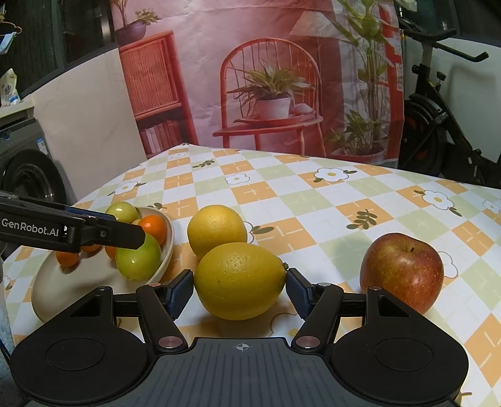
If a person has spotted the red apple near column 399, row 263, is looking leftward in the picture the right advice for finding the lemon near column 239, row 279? yes
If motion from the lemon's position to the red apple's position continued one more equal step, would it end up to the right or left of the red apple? right
